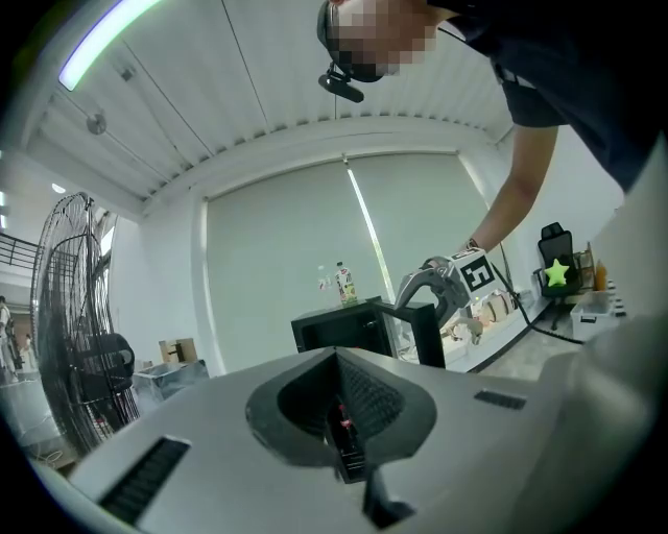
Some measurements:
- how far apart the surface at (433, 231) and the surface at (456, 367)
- 4.4 feet
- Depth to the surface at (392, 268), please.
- 4.6 feet
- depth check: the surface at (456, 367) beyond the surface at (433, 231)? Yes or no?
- No
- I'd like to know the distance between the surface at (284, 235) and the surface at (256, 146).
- 3.6 feet
